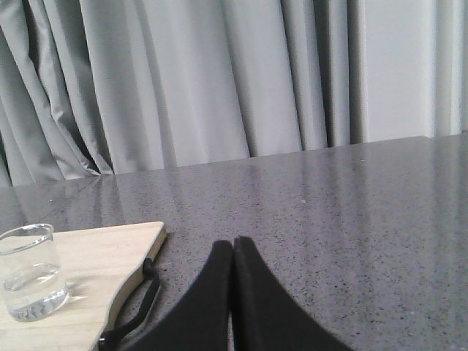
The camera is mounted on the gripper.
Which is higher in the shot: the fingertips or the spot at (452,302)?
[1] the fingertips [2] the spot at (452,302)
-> 1
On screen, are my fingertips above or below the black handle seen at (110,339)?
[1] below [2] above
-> 2
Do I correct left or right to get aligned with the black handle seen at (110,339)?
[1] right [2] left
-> 2
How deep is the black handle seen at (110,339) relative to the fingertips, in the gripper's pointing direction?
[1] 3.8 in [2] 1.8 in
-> 1
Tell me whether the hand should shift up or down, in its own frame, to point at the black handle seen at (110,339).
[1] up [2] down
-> 2
